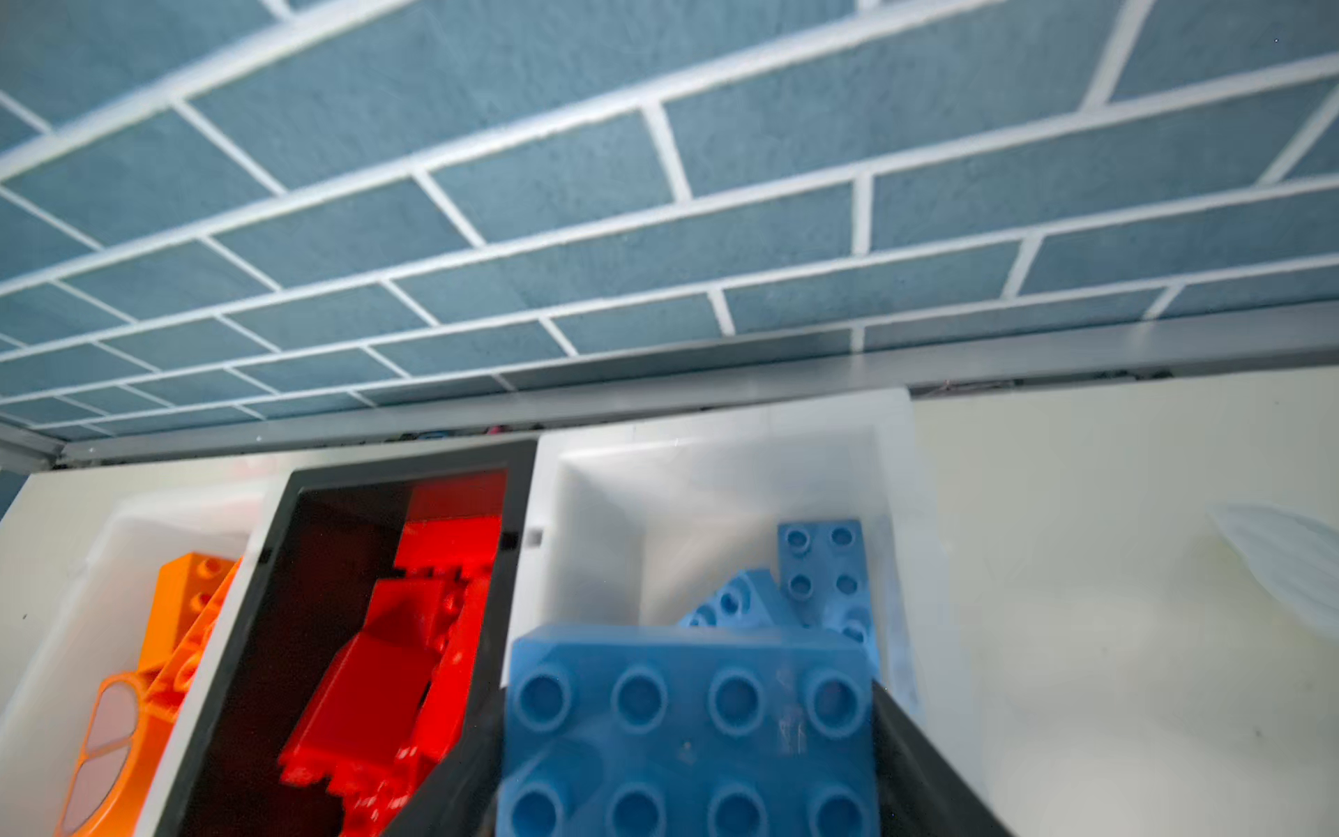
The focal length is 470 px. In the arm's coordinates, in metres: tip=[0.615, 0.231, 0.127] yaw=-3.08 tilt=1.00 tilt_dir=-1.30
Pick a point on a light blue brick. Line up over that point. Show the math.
Light blue brick: pixel (689, 725)
Where the gripper would land: (679, 702)
Error right in the picture: about 0.010 m
Error up in the picture: about -0.004 m
Picture right, in the arm's axes = (cos(yaw), sin(yaw)) = (cos(-3.08), sin(-3.08)) = (-0.998, -0.062)
Picture up, in the arm's axes = (-sin(yaw), cos(yaw)) = (0.062, -0.998)
Move = error right * picture right + error up * picture up = 0.010 * (-0.998, -0.062) + (-0.004) * (0.062, -0.998) = (-0.010, 0.003) m
Goal = tip + move = (0.615, 0.231) + (-0.010, 0.003) = (0.605, 0.234) m
Distance to move = sqrt((-0.010)^2 + 0.003^2) = 0.010 m
Lined up to begin with (within 0.02 m)? 0.010 < 0.02, so yes
